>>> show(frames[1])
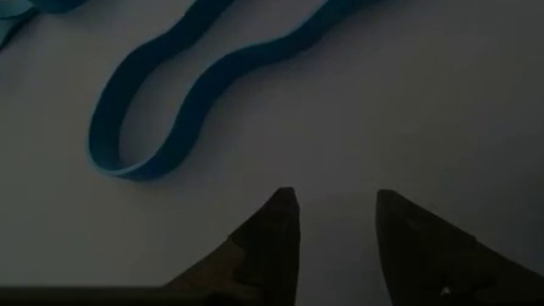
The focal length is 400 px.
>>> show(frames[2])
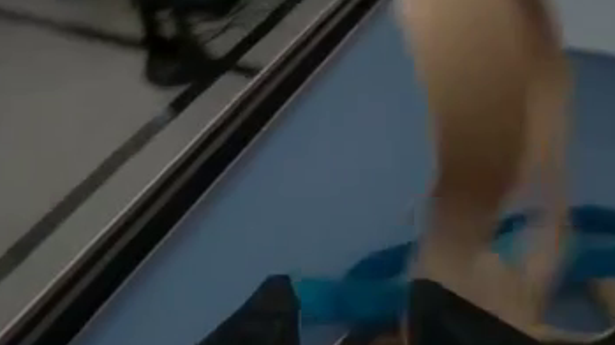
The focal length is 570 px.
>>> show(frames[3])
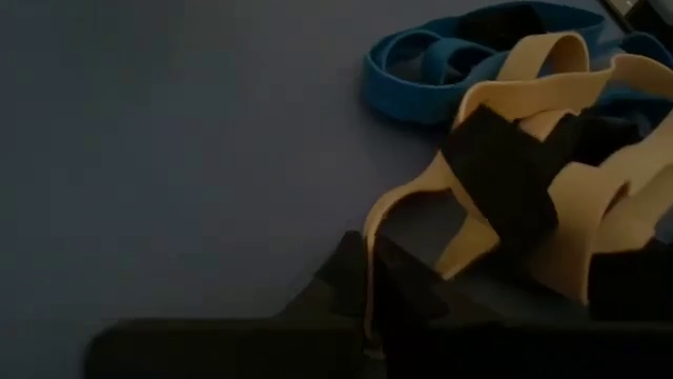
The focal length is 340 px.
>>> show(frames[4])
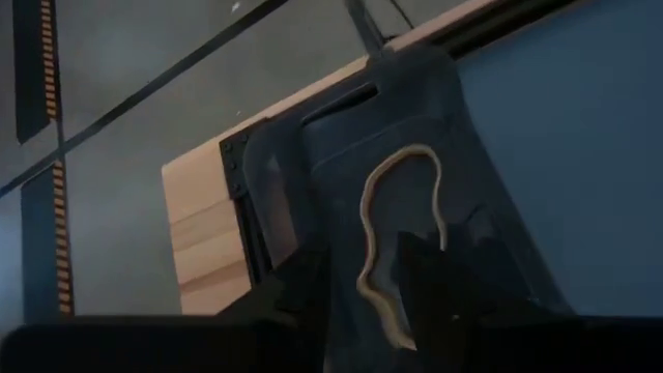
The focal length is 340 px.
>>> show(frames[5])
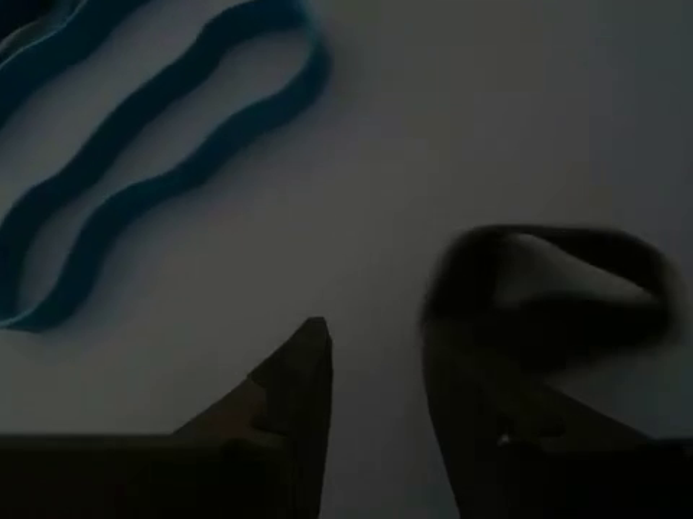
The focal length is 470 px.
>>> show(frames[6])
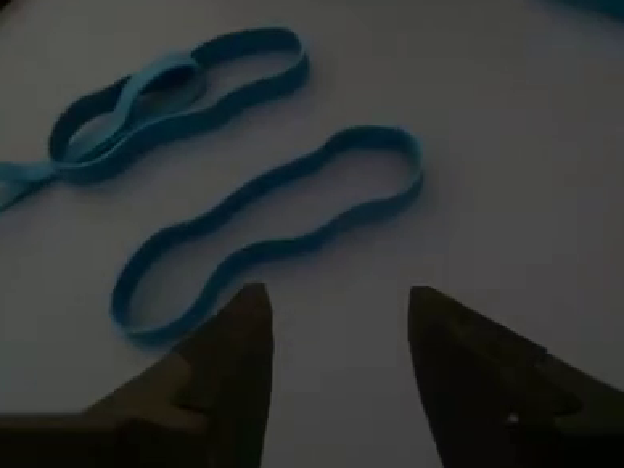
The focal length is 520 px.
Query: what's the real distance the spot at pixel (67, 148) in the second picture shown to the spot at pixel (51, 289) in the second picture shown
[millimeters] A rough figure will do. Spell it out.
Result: one thousand six hundred forty-four millimetres
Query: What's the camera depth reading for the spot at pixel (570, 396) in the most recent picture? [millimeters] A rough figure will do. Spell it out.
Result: sixty-four millimetres
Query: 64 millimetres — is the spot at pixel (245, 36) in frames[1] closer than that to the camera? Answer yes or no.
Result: no
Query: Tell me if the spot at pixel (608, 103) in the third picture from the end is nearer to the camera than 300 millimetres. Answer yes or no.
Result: yes
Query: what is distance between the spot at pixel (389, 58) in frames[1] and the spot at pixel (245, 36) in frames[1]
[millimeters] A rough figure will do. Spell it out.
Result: fifty-seven millimetres
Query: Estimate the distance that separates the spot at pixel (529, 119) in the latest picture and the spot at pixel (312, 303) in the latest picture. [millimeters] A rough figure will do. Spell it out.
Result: one hundred thirty-nine millimetres
